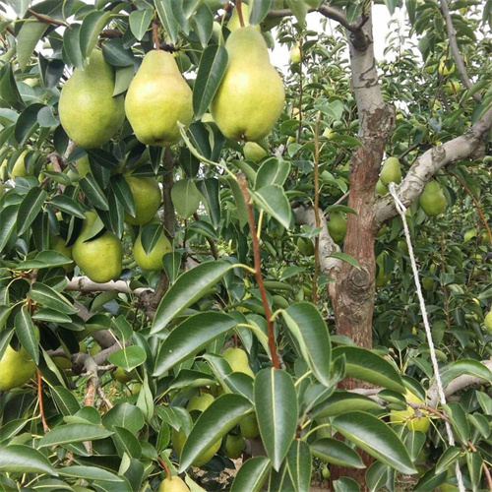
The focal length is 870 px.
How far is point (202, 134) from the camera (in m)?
0.900
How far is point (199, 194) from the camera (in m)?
0.988
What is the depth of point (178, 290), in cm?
68.8
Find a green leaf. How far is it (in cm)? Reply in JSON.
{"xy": [276, 412], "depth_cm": 65.7}
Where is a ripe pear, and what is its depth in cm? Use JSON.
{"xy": [248, 89], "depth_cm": 78.6}
